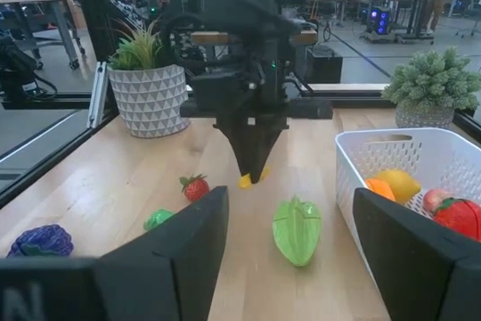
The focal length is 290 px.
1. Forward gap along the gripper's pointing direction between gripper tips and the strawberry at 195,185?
232 mm
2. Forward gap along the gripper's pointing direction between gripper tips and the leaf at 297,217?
160 mm
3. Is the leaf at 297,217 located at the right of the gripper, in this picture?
yes
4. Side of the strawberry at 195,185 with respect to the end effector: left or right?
left
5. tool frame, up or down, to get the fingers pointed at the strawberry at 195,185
down
